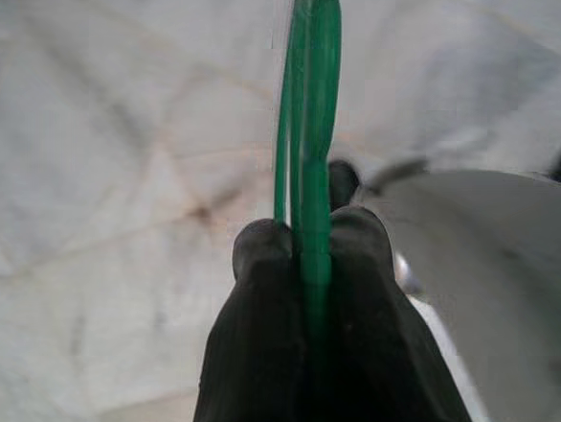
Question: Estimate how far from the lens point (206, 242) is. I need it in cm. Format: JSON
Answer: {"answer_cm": 65.4}

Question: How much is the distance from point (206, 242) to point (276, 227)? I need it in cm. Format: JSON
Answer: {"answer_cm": 58.8}

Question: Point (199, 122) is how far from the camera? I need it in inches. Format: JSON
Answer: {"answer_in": 23.5}

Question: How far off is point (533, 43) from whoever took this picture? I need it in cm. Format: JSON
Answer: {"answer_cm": 53.8}

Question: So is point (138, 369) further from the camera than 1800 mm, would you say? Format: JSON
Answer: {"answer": false}

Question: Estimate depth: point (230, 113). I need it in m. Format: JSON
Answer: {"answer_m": 0.590}

